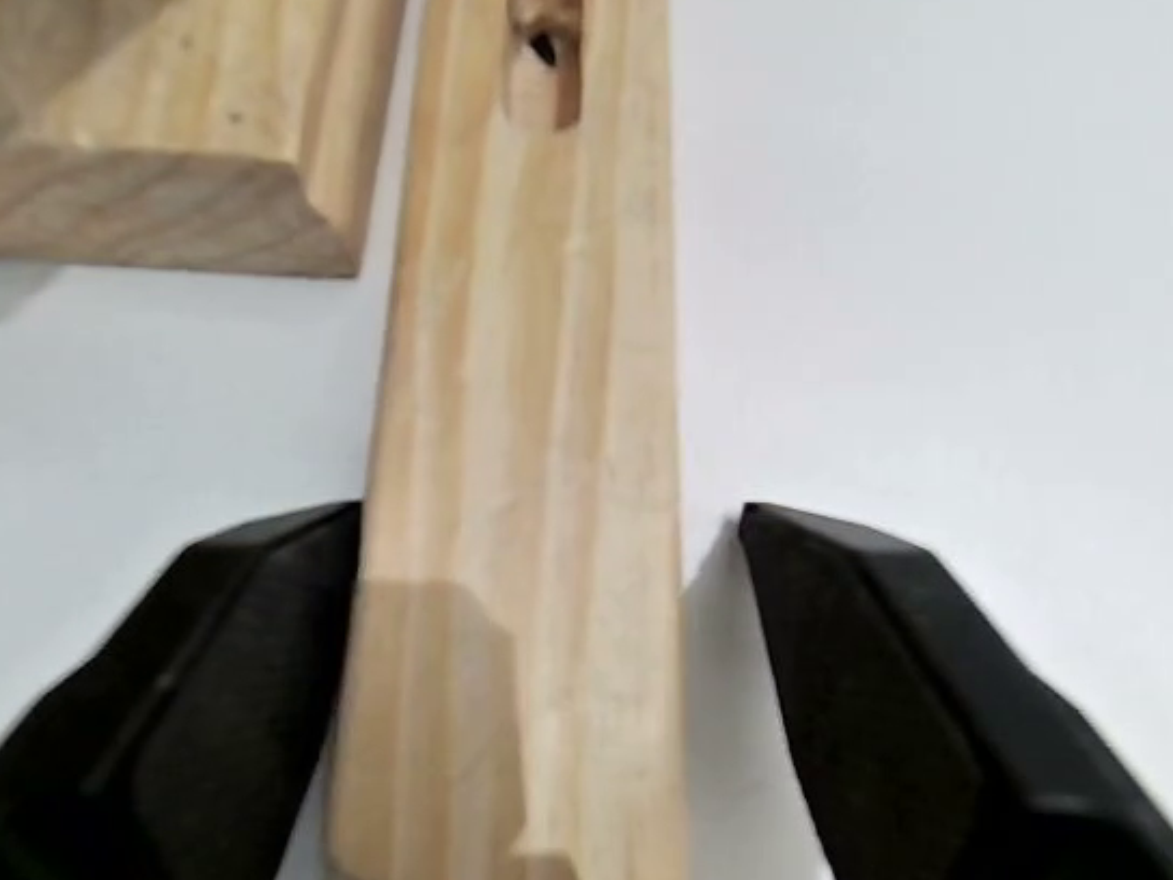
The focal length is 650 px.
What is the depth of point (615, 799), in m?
0.069
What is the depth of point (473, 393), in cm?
8.1
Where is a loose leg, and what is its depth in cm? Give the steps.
Pixel: (522, 385)
Edges: (369, 468), (678, 468)
Apparent size = 678 − 369 = 309 px
Physical size ≈ 3.7 cm
Depth = focal length × physical size / apparent size = 650 × 3.7 / 309 = 7.8 cm
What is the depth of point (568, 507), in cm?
7.7
